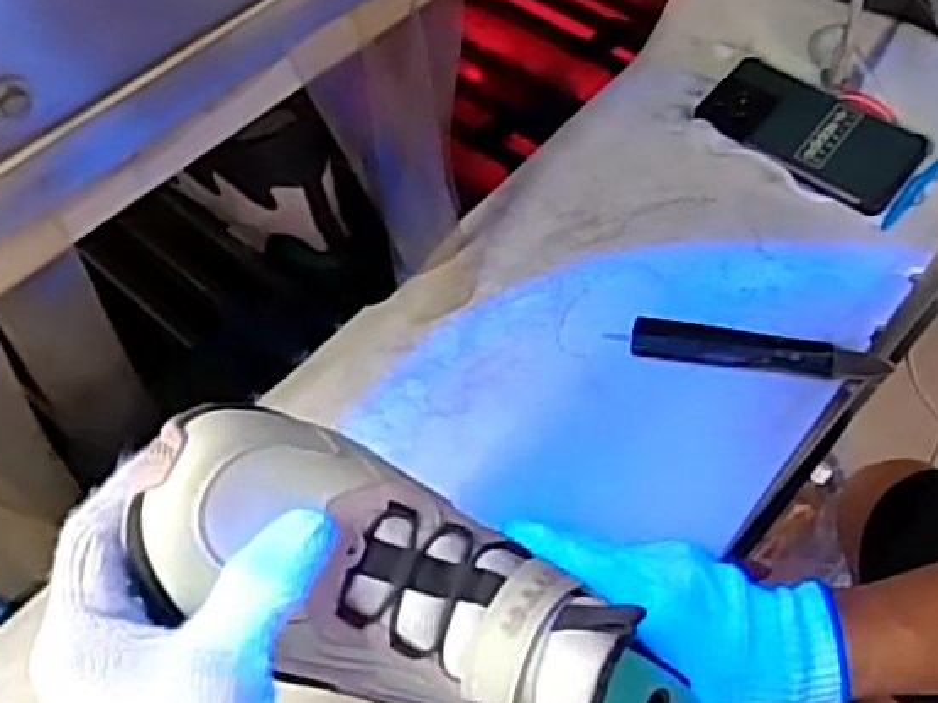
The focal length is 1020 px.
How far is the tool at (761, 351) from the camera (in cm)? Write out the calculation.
Opposite edges: (630, 336), (891, 371)
Actual size parallel to the image plane ≈ 17.3 cm
Size in pixels = √((891 − 630)² + (371 − 336)²) = 263 px
Distance from the camera = focal length × actual size / size in pixels = 1020 × 17.3 / 263 = 67.1 cm
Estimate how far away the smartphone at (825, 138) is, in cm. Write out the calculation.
Opposite edges: (714, 86), (907, 182)
Actual size parallel to the image plane ≈ 16.4 cm
Size in pixels = √((907 − 714)² + (182 − 86)²) = 216 px
Distance from the camera = focal length × actual size / size in pixels = 1020 × 16.4 / 216 = 77.4 cm
